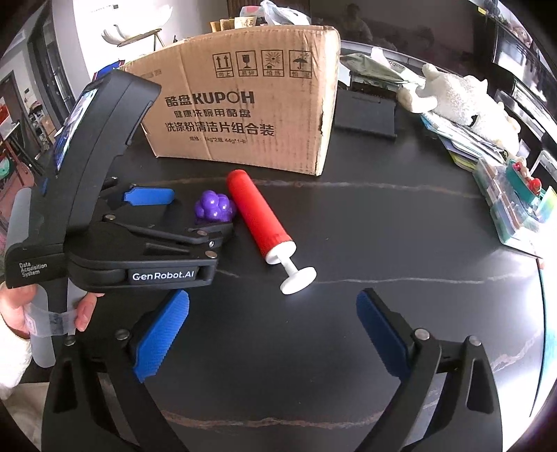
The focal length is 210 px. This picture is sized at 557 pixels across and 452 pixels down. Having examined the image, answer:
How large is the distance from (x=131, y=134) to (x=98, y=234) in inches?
2.10

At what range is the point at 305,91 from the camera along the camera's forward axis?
0.471ft

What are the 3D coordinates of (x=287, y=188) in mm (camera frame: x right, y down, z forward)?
(15, -39, 216)

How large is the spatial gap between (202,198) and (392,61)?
412 mm

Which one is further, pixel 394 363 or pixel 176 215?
pixel 176 215

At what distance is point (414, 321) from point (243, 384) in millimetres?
136

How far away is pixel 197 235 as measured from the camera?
13.3 cm

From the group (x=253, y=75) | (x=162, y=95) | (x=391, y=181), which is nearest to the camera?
(x=253, y=75)

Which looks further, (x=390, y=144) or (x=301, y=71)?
(x=390, y=144)

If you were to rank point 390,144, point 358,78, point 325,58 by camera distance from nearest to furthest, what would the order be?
point 325,58, point 390,144, point 358,78

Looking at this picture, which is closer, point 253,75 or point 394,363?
point 394,363

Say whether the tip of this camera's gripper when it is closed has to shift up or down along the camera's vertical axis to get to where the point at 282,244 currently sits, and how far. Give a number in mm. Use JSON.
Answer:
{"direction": "up", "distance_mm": 24}

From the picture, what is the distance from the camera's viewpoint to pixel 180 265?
0.106 meters

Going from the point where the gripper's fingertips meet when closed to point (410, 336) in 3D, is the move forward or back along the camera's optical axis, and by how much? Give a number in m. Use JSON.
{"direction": "back", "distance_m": 0.064}

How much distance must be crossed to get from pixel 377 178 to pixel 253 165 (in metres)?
0.142

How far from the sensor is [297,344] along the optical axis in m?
0.131

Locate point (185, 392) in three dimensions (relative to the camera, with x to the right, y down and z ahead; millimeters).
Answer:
(-64, 120, 110)

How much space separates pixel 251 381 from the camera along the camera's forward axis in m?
0.117

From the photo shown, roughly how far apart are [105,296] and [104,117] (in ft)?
0.581

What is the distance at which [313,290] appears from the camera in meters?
0.154

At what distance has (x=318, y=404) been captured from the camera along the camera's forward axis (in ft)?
0.341

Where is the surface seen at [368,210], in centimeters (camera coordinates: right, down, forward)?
(9.3, -1.6, 19.4)

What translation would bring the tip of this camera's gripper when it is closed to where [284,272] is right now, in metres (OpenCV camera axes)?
(0.008, -0.001, 0.035)

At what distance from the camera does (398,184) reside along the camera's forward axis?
213 millimetres

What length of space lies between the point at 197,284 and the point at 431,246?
0.204 meters

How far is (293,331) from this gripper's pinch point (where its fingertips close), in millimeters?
40

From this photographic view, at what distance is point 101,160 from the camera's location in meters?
0.066
